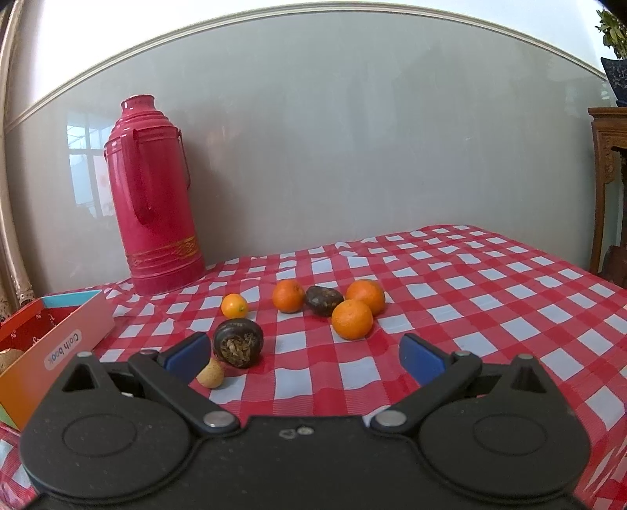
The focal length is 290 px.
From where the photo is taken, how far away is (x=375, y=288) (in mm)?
301

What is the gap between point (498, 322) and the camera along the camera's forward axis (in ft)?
0.79

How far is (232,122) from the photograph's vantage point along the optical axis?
0.54 metres

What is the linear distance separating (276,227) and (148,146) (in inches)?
12.04

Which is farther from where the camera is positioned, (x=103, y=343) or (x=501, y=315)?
(x=103, y=343)

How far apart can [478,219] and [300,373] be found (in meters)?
0.61

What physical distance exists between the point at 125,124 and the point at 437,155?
63.2cm

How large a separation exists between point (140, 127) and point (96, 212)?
0.31 metres

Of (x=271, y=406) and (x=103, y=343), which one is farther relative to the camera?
(x=103, y=343)

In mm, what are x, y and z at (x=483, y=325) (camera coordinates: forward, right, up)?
(244, 174, -58)

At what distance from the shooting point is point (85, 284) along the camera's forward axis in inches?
24.05

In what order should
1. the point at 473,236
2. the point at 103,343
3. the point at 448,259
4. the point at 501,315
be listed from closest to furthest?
the point at 501,315 → the point at 103,343 → the point at 448,259 → the point at 473,236

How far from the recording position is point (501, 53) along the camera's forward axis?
0.49 meters

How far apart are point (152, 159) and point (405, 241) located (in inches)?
19.20

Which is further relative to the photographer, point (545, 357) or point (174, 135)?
point (174, 135)

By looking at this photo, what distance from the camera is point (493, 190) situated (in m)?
0.60

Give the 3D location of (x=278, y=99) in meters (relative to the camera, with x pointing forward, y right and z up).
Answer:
(0.529, -0.057, 0.342)

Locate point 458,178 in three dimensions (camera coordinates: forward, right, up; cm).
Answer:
(59.1, 35.4, 20.3)

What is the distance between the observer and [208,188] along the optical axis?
57.3cm

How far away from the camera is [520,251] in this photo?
15.69 inches

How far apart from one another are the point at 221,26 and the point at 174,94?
0.633 ft

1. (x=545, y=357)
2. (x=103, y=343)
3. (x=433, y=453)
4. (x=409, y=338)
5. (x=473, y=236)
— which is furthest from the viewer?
(x=473, y=236)

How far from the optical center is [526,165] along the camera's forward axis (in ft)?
1.91
